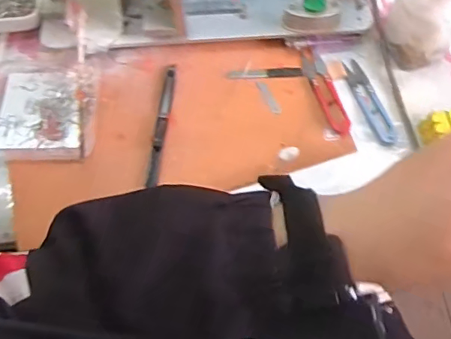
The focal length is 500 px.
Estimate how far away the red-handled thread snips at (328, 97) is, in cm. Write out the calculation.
Opposite edges: (305, 50), (347, 134)
Real span ≈ 9.6 cm
Span in the image = √((347 − 305)² + (134 − 50)²) = 94 px
Depth = focal length × real span / span in the image = 500 × 9.6 / 94 = 51.1 cm
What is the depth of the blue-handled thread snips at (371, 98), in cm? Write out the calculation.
Opposite edges: (344, 61), (392, 146)
Real span ≈ 10.1 cm
Span in the image = √((392 − 344)² + (146 − 61)²) = 98 px
Depth = focal length × real span / span in the image = 500 × 10.1 / 98 = 51.5 cm
